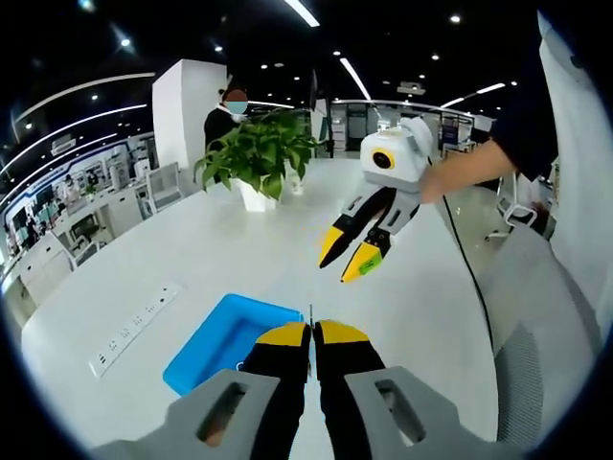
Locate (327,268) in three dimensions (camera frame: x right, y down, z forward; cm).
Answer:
(3.3, 7.5, 39.6)

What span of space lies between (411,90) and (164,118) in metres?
5.776

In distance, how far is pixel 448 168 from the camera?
226 millimetres

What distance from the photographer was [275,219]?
0.616m

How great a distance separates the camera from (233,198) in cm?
84.0

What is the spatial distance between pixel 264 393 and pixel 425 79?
5642 millimetres

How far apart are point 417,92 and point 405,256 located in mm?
5947

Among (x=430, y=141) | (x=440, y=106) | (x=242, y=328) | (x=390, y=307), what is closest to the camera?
(x=430, y=141)

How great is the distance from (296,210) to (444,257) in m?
0.475

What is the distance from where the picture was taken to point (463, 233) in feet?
6.391

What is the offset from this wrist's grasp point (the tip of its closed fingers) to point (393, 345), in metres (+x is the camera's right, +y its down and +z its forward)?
(0.111, 0.100, 0.116)

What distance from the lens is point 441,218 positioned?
0.558 m

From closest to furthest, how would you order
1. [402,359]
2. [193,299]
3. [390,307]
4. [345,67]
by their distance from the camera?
1. [402,359]
2. [390,307]
3. [193,299]
4. [345,67]

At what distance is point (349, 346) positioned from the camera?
7.8 cm

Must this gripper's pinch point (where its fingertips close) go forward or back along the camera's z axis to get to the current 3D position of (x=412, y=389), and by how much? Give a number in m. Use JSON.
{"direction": "back", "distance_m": 0.073}

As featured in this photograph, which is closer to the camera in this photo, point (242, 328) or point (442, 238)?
point (242, 328)

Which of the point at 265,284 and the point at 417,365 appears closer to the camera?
the point at 417,365

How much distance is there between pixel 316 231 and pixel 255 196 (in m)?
0.260

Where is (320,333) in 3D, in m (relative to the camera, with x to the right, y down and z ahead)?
(0.005, 0.053, 0.095)

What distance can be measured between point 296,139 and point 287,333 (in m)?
0.589

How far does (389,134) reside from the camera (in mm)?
192

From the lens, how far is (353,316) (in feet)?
0.942

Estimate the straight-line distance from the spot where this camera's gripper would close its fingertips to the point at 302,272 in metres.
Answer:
0.277

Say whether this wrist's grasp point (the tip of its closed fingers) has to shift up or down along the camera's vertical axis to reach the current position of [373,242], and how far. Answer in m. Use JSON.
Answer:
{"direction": "up", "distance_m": 0.046}

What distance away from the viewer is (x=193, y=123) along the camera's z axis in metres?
2.360

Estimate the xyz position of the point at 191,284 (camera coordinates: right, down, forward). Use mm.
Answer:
(-249, 110, 359)

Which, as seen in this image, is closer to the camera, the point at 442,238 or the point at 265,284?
the point at 265,284
